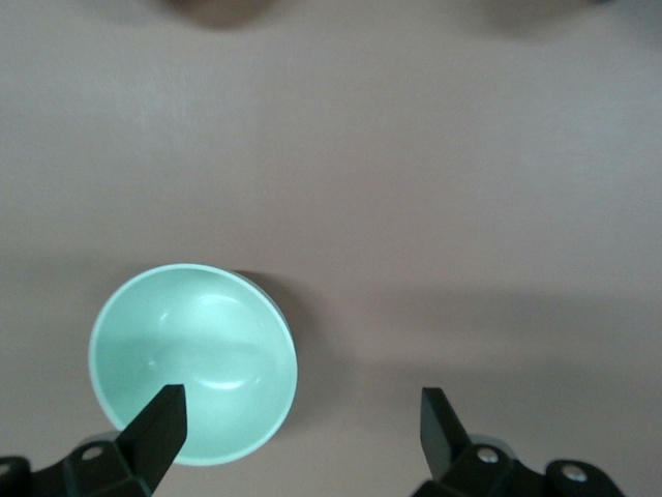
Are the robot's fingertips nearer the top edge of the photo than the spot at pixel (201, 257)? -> no
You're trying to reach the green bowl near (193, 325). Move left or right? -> left
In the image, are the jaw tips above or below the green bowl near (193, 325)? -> below
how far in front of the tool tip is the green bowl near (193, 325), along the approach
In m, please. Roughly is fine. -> 0.14
